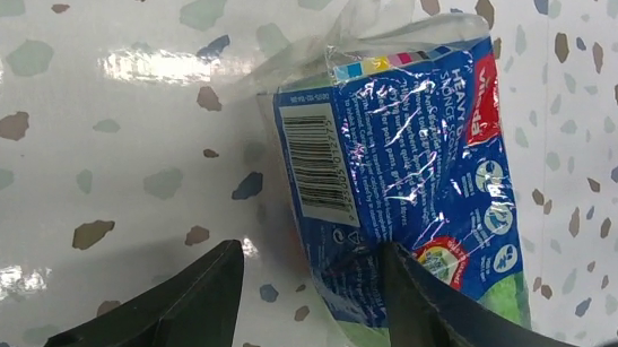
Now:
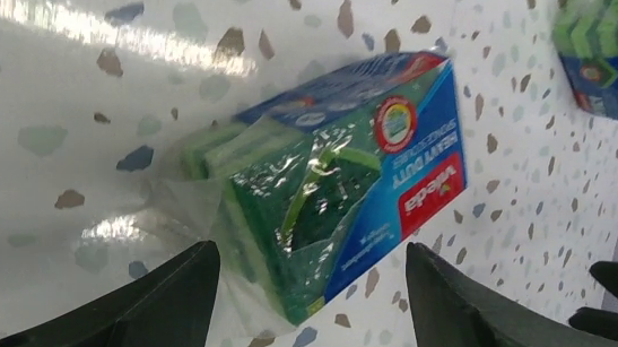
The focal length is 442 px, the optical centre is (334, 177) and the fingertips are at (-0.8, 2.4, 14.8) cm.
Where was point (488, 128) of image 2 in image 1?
[614, 78]
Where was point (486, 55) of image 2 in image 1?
out of view
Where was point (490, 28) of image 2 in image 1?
out of view
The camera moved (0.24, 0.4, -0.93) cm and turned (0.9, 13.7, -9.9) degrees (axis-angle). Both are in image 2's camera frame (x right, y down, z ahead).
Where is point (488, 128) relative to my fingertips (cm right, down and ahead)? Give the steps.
Match in image 1: (614, 78)
Lens distortion: small
Without the rotation = (614, 78) rotated by (-0.9, -13.7, 9.9) degrees = (493, 131)
Shift in x = 493 - 488 = 5 px, too small to triangulate
Depth by eye ≈ 36.1 cm
Right of the camera = (x - centre x) * depth / focal length = (488 - 334) * 36.1 / 442 = 12.6 cm
Down from the camera = (y - centre y) * depth / focal length = (128 - 177) * 36.1 / 442 = -4.0 cm
Offset = (right, down, depth) - fingertips = (12.6, -4.0, 36.1) - (-0.8, 2.4, 14.8) = (13.4, -6.4, 21.3) cm
Would the fingertips close on that exact spot? no
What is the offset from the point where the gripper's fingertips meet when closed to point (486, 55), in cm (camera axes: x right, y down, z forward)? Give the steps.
Match in image 1: out of view, so can't triangulate
Depth by eye ≈ 34.0 cm
Right of the camera = (x - centre x) * depth / focal length = (486 - 334) * 34.0 / 442 = 11.7 cm
Down from the camera = (y - centre y) * depth / focal length = (55 - 177) * 34.0 / 442 = -9.4 cm
Offset = (right, down, depth) - fingertips = (11.7, -9.4, 34.0) - (-0.8, 2.4, 14.8) = (12.5, -11.8, 19.2) cm
Would the fingertips close on that exact spot? no
